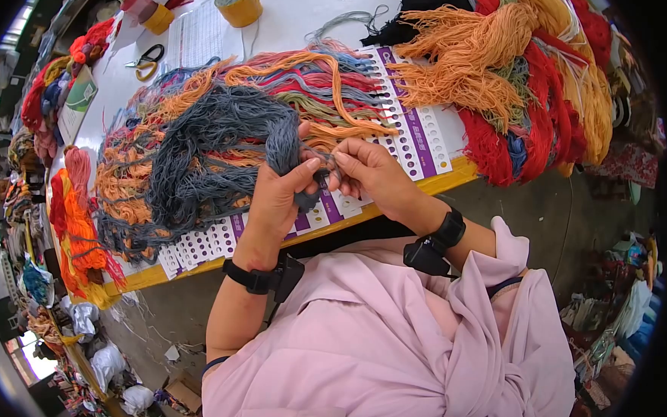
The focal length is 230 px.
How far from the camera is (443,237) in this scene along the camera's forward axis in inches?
10.83

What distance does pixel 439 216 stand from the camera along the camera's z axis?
0.272 m

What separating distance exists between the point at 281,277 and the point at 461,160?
1.126 ft

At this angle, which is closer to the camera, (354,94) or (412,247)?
(412,247)

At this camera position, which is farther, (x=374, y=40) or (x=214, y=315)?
(x=374, y=40)

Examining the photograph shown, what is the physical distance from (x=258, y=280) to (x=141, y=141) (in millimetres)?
407

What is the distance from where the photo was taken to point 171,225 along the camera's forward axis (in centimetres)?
37.5

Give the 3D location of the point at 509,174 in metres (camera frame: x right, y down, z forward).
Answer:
(0.307, -0.058, 0.318)

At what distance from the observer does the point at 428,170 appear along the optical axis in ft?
1.151

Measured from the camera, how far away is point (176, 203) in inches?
14.35

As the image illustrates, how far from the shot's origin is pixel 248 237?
279 millimetres

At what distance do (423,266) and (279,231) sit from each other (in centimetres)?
19.3

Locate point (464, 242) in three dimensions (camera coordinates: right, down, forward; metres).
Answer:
(0.175, 0.044, 0.273)

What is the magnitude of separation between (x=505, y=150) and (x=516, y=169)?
0.047m

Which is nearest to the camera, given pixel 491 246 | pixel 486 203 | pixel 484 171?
pixel 491 246

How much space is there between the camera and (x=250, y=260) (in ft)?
0.932

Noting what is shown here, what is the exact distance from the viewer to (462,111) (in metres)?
0.324

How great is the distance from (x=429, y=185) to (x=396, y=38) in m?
0.262

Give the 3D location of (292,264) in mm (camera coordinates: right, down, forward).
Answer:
(-60, 83, 334)

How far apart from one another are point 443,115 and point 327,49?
0.230m

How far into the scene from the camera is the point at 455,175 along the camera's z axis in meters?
0.347

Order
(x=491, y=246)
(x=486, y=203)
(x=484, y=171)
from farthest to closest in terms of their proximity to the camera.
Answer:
1. (x=486, y=203)
2. (x=484, y=171)
3. (x=491, y=246)

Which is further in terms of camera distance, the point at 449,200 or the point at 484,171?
the point at 449,200
